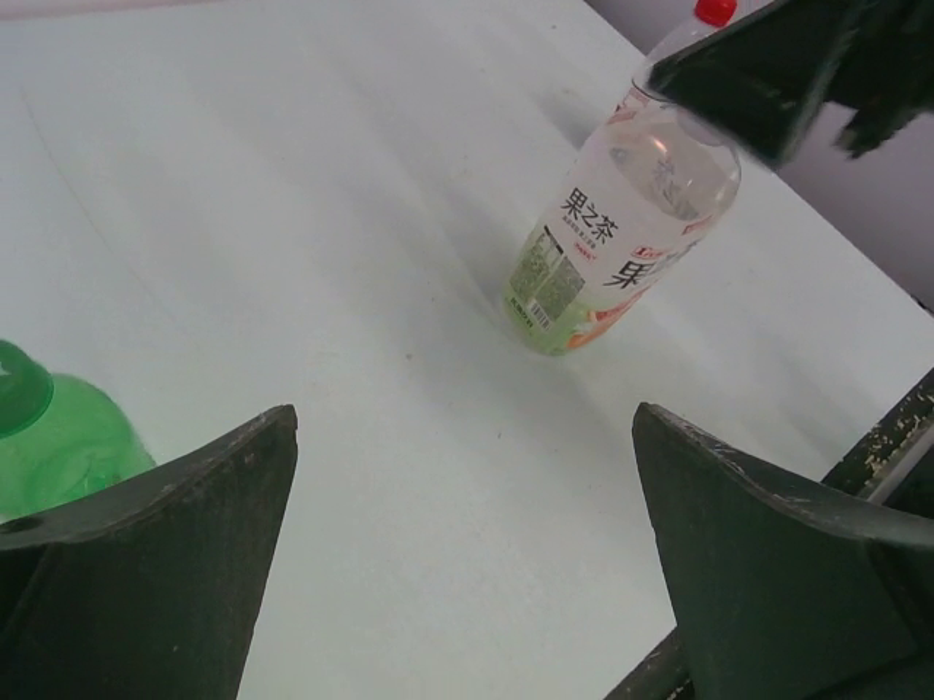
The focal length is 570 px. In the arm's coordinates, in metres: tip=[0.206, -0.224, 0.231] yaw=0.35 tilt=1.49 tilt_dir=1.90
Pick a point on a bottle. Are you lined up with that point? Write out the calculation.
Bottle: pixel (653, 178)
Going straight down, the gripper lands at: (376, 595)
Gap right in the picture ≈ 0.119 m
Gap up in the picture ≈ 0.191 m
Picture right, in the arm's axes = (cos(yaw), sin(yaw)) = (cos(0.35), sin(0.35)) = (0.939, 0.343)
Picture up, in the arm's axes = (-sin(yaw), cos(yaw)) = (-0.343, 0.939)
Move = gap right × picture right + gap up × picture up = 0.119 × (0.939, 0.343) + 0.191 × (-0.343, 0.939) = (0.046, 0.220) m
Goal = tip + move = (0.206, -0.224) + (0.046, 0.220) = (0.252, -0.004) m
Distance to move = √(0.046² + 0.220²) = 0.225 m
Lined up (within 0.02 m)? 0.225 ≥ 0.02, so no
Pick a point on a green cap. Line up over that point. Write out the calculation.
Green cap: pixel (24, 378)
Going straight down, the gripper lands at: (376, 595)
Gap right in the picture ≈ -0.138 m
Gap up in the picture ≈ 0.032 m
Picture right, in the arm's axes = (cos(yaw), sin(yaw)) = (cos(0.35), sin(0.35)) = (0.939, 0.343)
Picture up, in the arm's axes = (-sin(yaw), cos(yaw)) = (-0.343, 0.939)
Move = gap right × picture right + gap up × picture up = -0.138 × (0.939, 0.343) + 0.032 × (-0.343, 0.939) = (-0.141, -0.017) m
Goal = tip + move = (0.206, -0.224) + (-0.141, -0.017) = (0.065, -0.241) m
Distance to move = √((-0.141)² + (-0.017)²) = 0.142 m
Already lined up (within 0.02 m)? 0.142 ≥ 0.02, so no
